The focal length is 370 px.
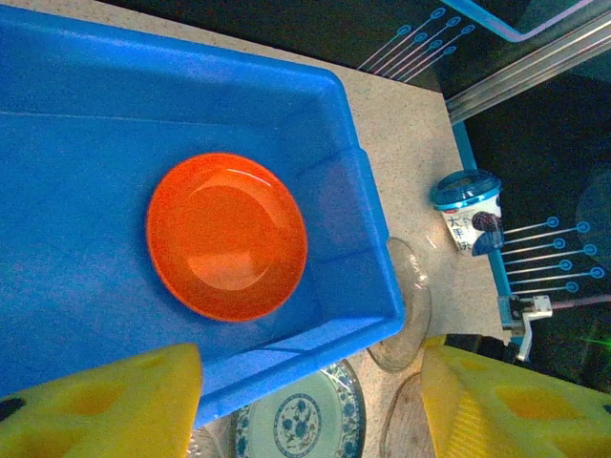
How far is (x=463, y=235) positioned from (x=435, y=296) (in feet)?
0.333

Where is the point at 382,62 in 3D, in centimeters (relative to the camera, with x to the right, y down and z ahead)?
(11.1, -24.0, 53.5)

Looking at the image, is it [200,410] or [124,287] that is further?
[124,287]

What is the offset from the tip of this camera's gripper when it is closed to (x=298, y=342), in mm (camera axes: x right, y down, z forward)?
(-7, 60, 215)

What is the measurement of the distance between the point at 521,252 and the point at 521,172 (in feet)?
0.466

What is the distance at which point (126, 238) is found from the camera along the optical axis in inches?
11.35

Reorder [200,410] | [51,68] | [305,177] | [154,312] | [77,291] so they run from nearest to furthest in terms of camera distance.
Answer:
1. [200,410]
2. [51,68]
3. [77,291]
4. [154,312]
5. [305,177]

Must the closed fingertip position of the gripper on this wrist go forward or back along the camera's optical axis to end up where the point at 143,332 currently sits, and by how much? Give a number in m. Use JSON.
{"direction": "forward", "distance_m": 0.188}

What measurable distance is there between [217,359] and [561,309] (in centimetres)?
58.9

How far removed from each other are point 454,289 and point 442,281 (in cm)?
3.3

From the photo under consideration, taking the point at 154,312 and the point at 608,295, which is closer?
the point at 154,312

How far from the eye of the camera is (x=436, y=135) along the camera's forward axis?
0.629m

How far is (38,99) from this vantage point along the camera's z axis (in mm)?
254

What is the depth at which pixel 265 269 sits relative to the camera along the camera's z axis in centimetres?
35.0

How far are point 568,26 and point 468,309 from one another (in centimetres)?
44.3

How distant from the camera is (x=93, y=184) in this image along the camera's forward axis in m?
0.282

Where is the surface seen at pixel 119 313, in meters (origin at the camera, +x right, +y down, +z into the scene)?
(-0.137, 0.063, 0.273)

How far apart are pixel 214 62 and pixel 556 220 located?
1.978ft

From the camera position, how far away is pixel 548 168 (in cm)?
61.6

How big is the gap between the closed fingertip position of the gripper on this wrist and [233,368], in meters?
0.198

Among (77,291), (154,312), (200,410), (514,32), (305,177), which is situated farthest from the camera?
(514,32)

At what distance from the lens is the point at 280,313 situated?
1.167ft

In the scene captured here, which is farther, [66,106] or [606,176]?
[606,176]

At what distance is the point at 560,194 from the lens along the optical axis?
23.78 inches

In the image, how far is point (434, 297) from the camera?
0.520 metres

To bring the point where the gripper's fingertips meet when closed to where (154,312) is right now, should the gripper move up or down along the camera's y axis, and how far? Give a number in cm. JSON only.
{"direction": "down", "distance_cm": 3.1}

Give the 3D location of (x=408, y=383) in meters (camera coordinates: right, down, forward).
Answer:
(0.124, 0.187, 0.447)
